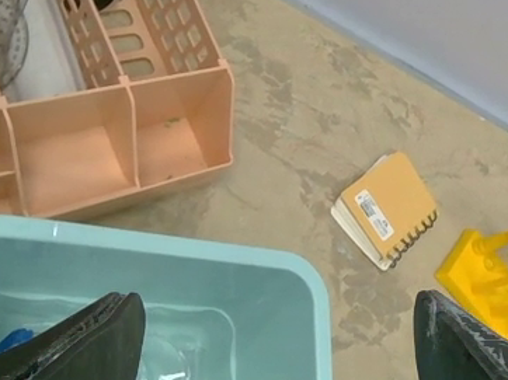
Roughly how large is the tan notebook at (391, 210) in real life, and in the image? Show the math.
Physical size ≈ 8.3 cm
Opposite edges: (361, 177), (416, 238)
Size in pixels = √((416 - 361)² + (238 - 177)²) = 82 px
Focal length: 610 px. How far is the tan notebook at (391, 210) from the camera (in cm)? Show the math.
Distance = focal length × physical size / size in pixels = 610 × 8.3 / 82 = 61.7 cm
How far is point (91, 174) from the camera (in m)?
0.440
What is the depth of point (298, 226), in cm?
55.0
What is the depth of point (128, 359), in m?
0.137
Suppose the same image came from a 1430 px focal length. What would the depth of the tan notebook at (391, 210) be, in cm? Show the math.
Distance = focal length × physical size / size in pixels = 1430 × 8.3 / 82 = 144.7 cm
